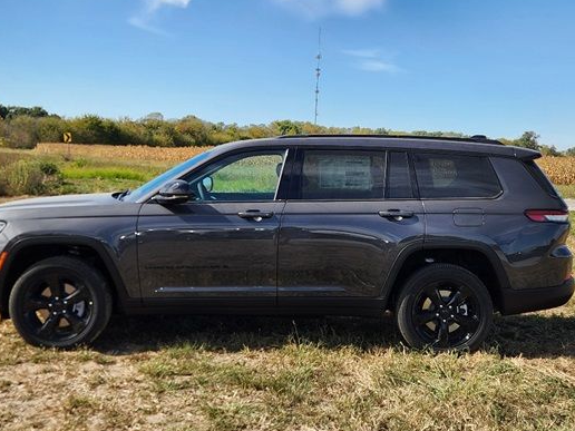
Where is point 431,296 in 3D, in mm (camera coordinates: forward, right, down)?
(4418, 1143, 644)

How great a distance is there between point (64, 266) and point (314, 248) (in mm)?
1935

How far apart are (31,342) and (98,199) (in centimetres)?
123

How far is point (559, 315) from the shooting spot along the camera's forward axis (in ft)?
18.9

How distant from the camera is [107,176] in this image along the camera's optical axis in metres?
26.2

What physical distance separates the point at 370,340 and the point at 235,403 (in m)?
1.70

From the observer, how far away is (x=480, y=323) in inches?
172

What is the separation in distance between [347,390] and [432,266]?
1.26 meters

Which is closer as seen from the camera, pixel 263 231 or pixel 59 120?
pixel 263 231

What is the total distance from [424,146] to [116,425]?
9.98 feet

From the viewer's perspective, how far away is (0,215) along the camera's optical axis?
14.5 feet

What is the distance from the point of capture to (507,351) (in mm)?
4667

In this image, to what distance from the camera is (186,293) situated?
4.34 m

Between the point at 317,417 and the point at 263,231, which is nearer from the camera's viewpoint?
the point at 317,417

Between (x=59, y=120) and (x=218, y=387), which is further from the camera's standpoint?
(x=59, y=120)

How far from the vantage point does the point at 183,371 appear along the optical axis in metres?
3.97

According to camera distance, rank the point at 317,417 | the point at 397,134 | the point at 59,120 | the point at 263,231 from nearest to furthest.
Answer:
the point at 317,417 → the point at 263,231 → the point at 397,134 → the point at 59,120

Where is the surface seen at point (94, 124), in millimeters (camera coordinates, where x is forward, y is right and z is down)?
(73919, -25502, -12053)

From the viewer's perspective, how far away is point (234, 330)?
16.3ft

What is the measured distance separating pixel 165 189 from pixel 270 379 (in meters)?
1.63

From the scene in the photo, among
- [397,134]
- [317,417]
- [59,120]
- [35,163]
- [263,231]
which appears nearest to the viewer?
[317,417]

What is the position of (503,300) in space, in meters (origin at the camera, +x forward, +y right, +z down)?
(4.40, 1.70, 0.67)

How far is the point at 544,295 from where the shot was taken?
439 cm
